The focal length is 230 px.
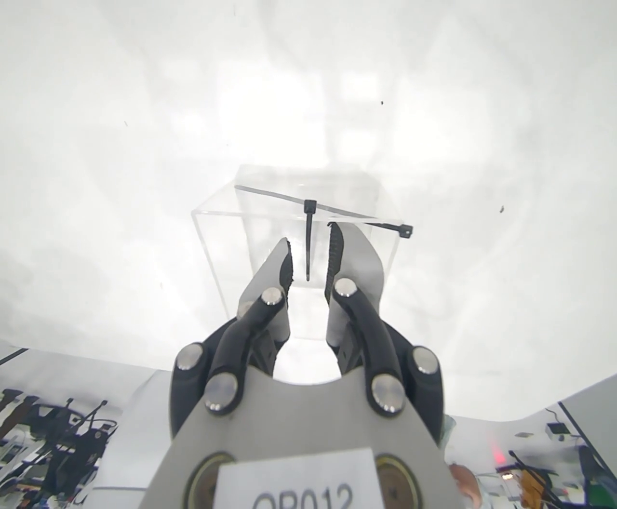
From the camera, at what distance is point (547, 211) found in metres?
0.12

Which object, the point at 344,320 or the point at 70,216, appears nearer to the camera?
the point at 344,320

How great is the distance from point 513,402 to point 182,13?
44.2 cm

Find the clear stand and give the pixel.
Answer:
(227, 240)

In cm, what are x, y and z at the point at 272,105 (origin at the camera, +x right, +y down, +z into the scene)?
(-2.0, -6.6, 10.6)

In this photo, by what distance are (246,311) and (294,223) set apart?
0.07 metres

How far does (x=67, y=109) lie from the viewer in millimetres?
114

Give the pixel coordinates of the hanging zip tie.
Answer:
(309, 231)

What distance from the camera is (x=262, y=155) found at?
0.12 metres

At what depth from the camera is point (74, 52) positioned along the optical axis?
99 mm

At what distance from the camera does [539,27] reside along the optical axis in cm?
8.3

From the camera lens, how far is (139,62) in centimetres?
10.0

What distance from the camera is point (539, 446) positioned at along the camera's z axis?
223.1 centimetres

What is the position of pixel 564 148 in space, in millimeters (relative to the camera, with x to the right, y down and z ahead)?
(122, -45, 106)

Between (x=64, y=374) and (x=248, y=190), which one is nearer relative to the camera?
(x=248, y=190)

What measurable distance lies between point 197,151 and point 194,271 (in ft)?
0.33

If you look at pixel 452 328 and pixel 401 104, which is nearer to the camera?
pixel 401 104

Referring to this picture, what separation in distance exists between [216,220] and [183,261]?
0.05 metres

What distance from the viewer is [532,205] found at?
12.4 centimetres
